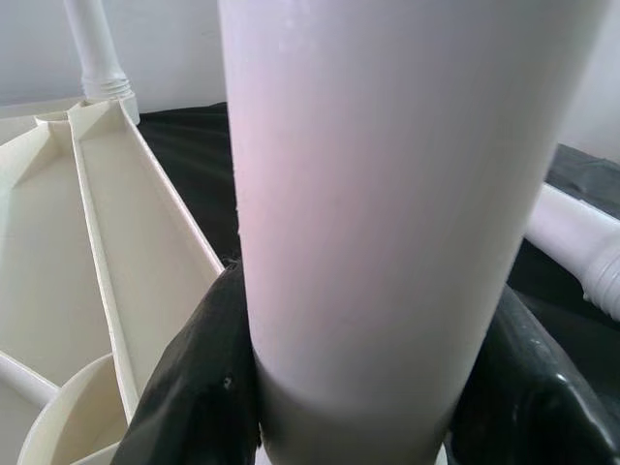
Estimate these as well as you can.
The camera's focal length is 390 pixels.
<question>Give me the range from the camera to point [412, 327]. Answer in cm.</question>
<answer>5.2 centimeters.</answer>
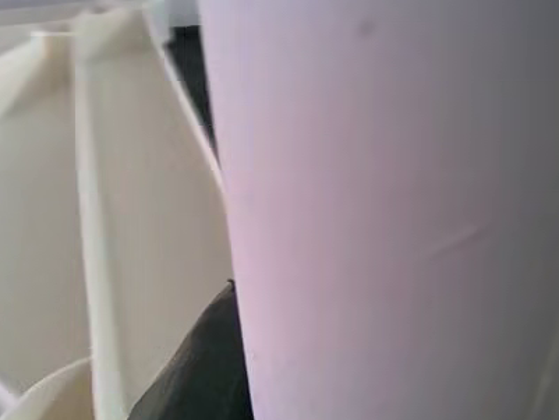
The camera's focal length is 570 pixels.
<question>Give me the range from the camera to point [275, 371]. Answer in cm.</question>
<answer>5.6 centimeters.</answer>
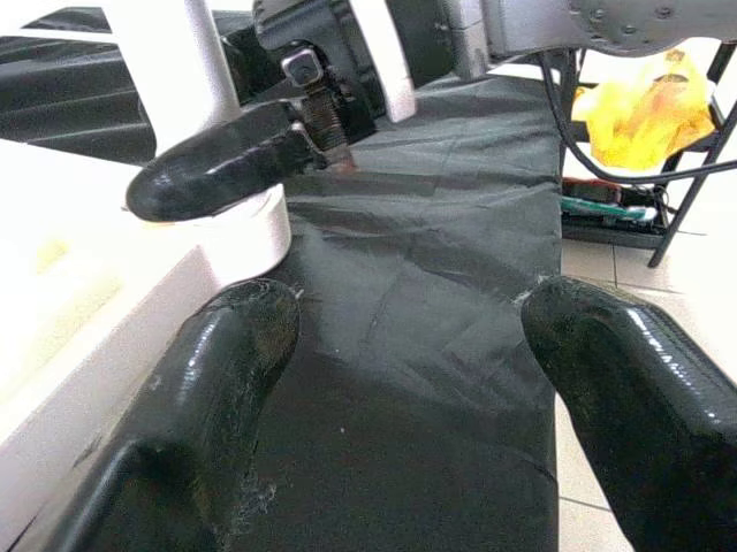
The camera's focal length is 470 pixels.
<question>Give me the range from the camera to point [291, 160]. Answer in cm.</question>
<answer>16.4 centimeters.</answer>
